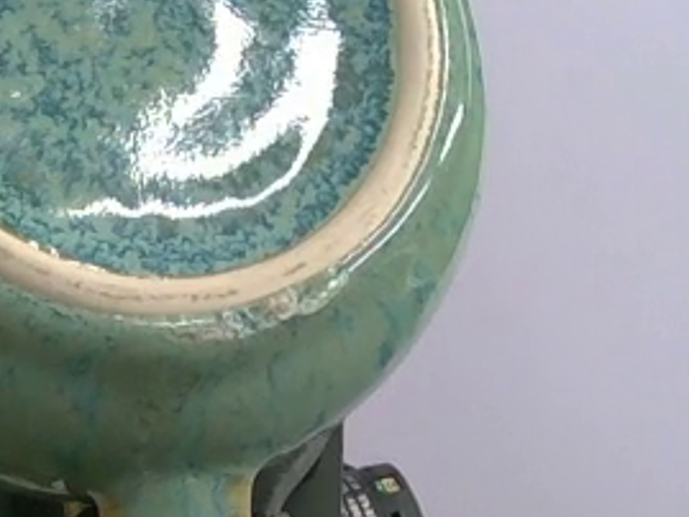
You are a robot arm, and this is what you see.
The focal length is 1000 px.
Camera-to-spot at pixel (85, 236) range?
0.107 m
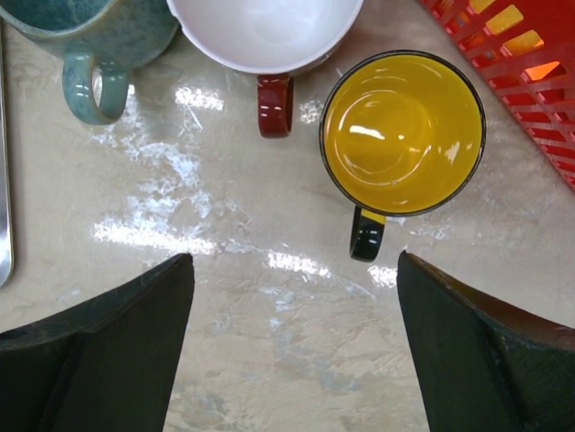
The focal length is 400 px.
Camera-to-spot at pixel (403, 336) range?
0.316 m
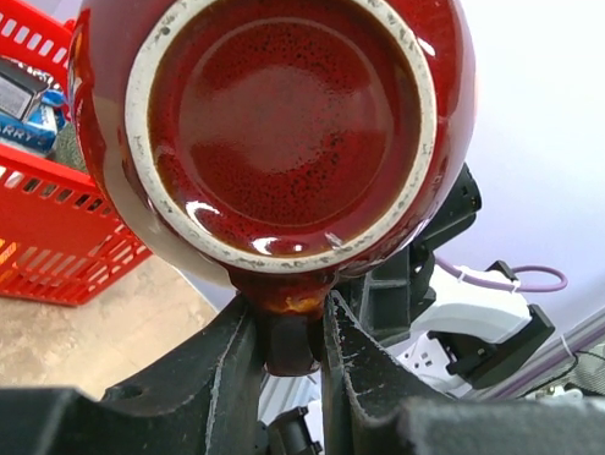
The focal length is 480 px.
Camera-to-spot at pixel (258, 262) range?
0.097 m
